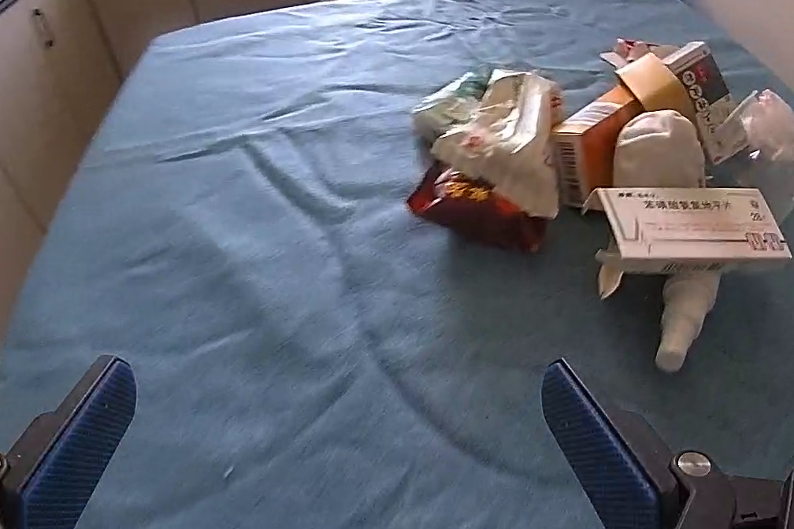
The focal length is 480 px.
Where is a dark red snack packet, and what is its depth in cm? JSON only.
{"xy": [450, 198], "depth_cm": 23.8}
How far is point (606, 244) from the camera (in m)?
0.240
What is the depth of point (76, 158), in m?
1.286
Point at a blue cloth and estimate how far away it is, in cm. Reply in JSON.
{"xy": [340, 515], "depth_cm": 16.3}
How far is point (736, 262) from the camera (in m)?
0.168
